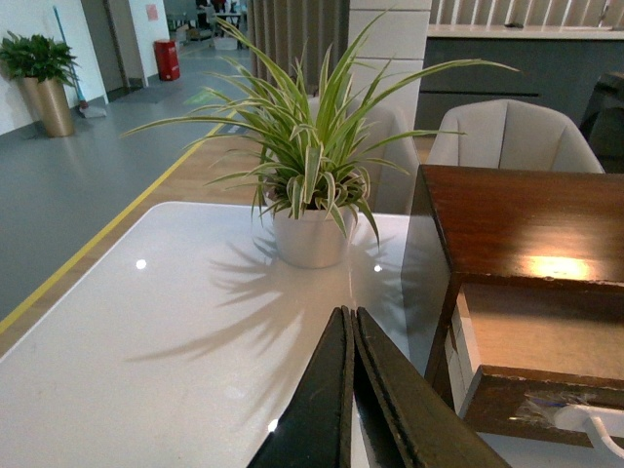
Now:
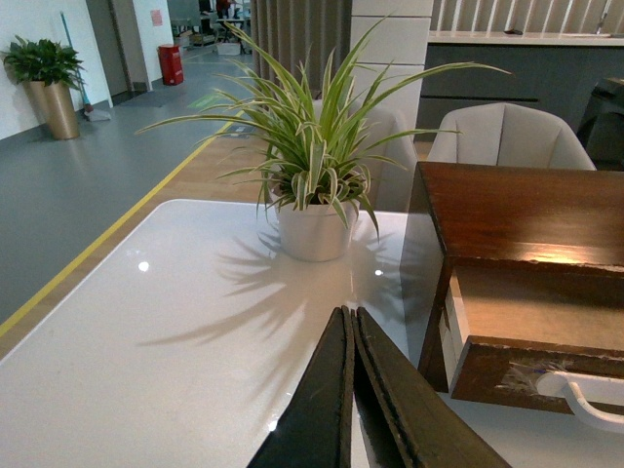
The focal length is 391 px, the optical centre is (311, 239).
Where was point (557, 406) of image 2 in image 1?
[575, 438]
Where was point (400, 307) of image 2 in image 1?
[401, 318]
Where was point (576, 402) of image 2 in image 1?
[600, 439]
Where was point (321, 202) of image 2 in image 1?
[318, 207]
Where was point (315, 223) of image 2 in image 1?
[312, 229]
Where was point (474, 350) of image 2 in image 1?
[486, 381]
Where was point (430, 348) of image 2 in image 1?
[435, 367]
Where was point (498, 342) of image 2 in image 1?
[513, 373]
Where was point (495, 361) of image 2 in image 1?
[509, 392]
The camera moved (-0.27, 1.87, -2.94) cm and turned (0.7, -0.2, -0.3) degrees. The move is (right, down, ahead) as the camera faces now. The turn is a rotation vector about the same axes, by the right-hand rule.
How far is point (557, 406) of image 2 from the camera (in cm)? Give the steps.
Match in image 1: (575, 438)
Lens distortion: small
Without the rotation = (575, 438) rotated by (-0.7, 0.2, 0.3) degrees = (578, 446)
Parallax in y = 446 − 406 = 40 px
Pixels from centre = 446 − 239 = 207 px
Depth = (focal length × move down − pixels from centre × move ahead) / parallax = (391 × 1.87 − 207 × (-2.94)) / 40 = (731.17 − (-608.58)) / 40 = 1339.75 / 40 = 33.5 cm
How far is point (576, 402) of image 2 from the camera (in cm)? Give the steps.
Match in image 1: (600, 439)
Lens distortion: small
Without the rotation = (600, 439) rotated by (-0.7, 0.2, 0.3) degrees = (603, 447)
Parallax in y = 447 − 402 = 45 px
Pixels from centre = 447 − 239 = 208 px
Depth = (focal length × move down − pixels from centre × move ahead) / parallax = (391 × 1.87 − 208 × (-2.94)) / 45 = (731.17 − (-611.52)) / 45 = 1342.69 / 45 = 29.8 cm
